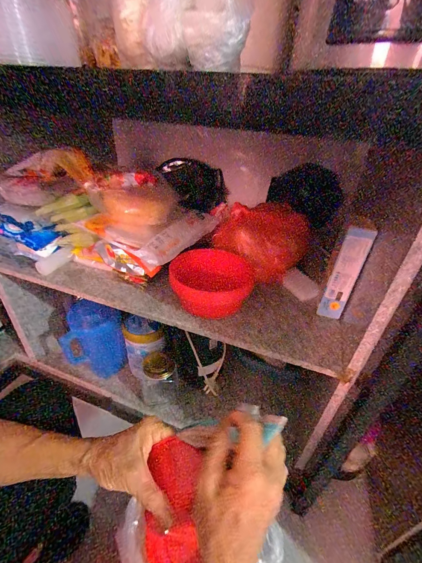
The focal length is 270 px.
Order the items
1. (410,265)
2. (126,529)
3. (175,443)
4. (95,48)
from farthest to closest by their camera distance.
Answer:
(126,529)
(95,48)
(410,265)
(175,443)

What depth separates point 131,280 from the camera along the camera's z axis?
0.623 m

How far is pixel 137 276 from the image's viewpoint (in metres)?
0.614

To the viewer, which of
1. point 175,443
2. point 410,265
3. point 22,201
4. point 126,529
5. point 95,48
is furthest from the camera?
point 22,201

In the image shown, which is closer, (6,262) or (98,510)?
(98,510)

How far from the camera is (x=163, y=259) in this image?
0.564 meters

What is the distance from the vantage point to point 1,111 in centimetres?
52.2

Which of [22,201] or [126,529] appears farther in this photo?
[22,201]

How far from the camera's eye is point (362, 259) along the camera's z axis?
47.8 centimetres

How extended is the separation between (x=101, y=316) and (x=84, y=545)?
0.465 metres

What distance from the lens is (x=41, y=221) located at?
25.55 inches

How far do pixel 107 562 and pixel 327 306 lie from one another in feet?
2.114

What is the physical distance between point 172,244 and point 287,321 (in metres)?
0.297

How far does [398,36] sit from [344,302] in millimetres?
401

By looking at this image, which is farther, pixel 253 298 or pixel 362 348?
pixel 253 298

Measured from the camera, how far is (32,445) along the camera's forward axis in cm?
29.2

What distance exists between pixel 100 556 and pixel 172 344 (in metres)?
0.443

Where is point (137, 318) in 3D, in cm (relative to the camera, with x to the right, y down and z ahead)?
(-20.4, 10.2, 74.3)

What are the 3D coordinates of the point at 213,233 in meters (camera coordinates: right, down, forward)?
(0.005, -0.117, 0.648)

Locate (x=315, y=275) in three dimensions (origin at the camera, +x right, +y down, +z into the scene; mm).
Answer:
(249, -15, 632)

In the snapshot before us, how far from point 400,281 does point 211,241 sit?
39.7cm

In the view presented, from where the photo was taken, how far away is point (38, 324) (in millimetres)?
836

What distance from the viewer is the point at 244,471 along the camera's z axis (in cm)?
22.1
